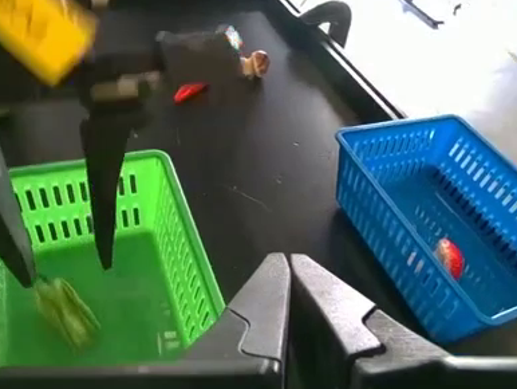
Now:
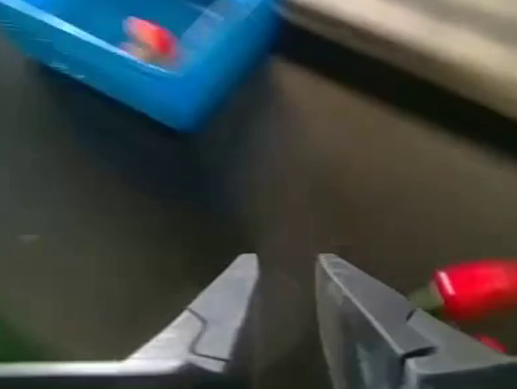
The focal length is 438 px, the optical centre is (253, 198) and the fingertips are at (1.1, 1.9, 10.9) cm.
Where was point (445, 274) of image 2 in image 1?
out of view
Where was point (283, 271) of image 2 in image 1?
out of view
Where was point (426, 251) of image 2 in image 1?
out of view
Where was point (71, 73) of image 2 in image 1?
[369, 238]
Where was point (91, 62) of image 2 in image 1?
[399, 247]
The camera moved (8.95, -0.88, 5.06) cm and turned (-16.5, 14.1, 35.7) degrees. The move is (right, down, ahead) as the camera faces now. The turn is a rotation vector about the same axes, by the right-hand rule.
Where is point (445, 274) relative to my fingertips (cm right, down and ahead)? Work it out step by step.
Match in image 1: out of view, so can't triangulate
Depth by eye ≈ 18.7 cm
Right of the camera = (x - centre x) * depth / focal length = (445 - 253) * 18.7 / 438 = 8.2 cm
Down from the camera = (y - centre y) * depth / focal length = (274 - 198) * 18.7 / 438 = 3.2 cm
Offset = (right, down, depth) - fingertips = (8.2, 3.2, 18.7) - (1.1, 1.9, 10.9) = (7.1, 1.3, 7.8) cm
Between the fingers? no
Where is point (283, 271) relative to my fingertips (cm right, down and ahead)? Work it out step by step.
Match in image 1: out of view, so can't triangulate
Depth by eye ≈ 20.0 cm
Right of the camera = (x - centre x) * depth / focal length = (283 - 253) * 20.0 / 438 = 1.4 cm
Down from the camera = (y - centre y) * depth / focal length = (271 - 198) * 20.0 / 438 = 3.3 cm
Offset = (right, down, depth) - fingertips = (1.4, 3.3, 20.0) - (1.1, 1.9, 10.9) = (0.3, 1.4, 9.1) cm
Between the fingers? no
